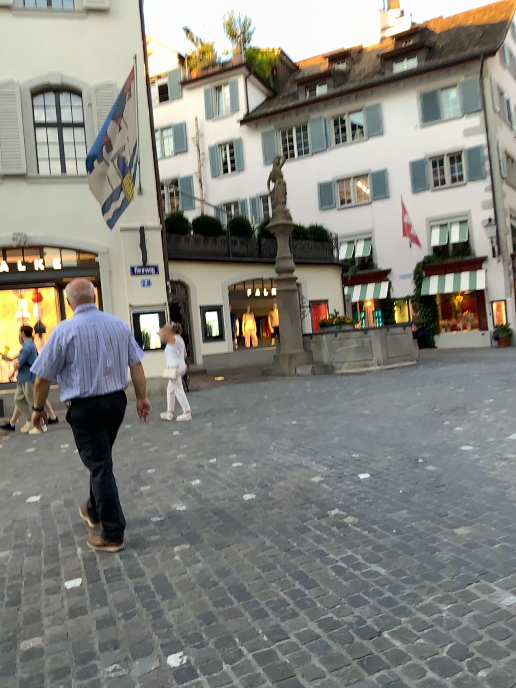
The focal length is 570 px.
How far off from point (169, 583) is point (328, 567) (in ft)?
2.75

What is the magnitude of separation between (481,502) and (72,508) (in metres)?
3.02

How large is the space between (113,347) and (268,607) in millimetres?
1782

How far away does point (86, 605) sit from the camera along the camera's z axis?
286cm

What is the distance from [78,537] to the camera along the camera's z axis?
384cm

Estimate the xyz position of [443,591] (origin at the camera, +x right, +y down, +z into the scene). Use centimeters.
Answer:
(87, 119, 268)

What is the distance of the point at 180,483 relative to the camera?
4.80 metres

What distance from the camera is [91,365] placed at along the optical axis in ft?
11.6

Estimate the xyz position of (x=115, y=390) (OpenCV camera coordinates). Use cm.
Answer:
(-88, 33, 358)

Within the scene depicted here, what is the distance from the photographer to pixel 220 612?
2670mm

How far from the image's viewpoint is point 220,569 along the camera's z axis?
3104 mm

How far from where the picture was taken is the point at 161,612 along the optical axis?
2.72 meters

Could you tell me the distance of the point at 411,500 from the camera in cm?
393

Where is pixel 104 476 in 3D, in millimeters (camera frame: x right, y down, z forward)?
(-942, 863, 3549)

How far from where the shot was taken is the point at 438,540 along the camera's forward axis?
3.24 m

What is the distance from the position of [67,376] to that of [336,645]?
2.15m
